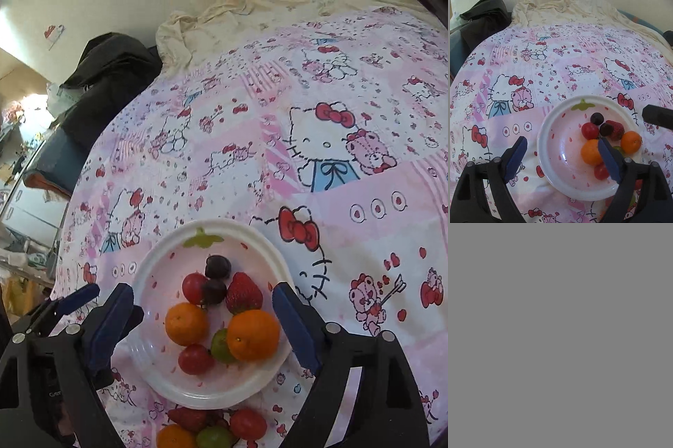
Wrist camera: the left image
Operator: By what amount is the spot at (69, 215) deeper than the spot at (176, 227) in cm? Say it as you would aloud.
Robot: twelve centimetres
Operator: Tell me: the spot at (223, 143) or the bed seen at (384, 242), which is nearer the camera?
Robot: the bed seen at (384, 242)
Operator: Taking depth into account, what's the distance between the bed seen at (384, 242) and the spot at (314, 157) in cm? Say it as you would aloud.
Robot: eleven centimetres
